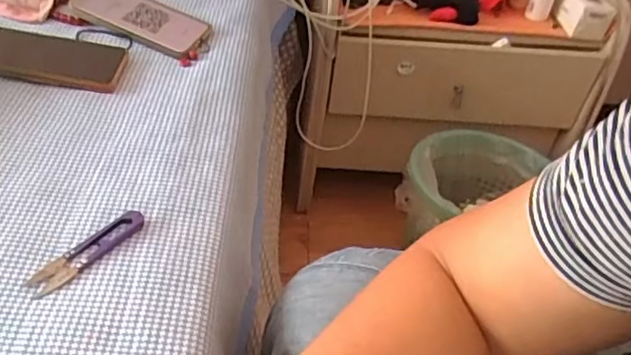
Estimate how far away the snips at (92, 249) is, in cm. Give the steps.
Edge pixels: (33, 289), (143, 215)
Actual span ≈ 10.1 cm
Apparent span = √((143 − 33)² + (289 − 215)²) = 133 px
Focal length ≈ 570 px
Depth = focal length × actual span ÷ apparent span = 570 × 10.1 ÷ 133 = 43.3 cm
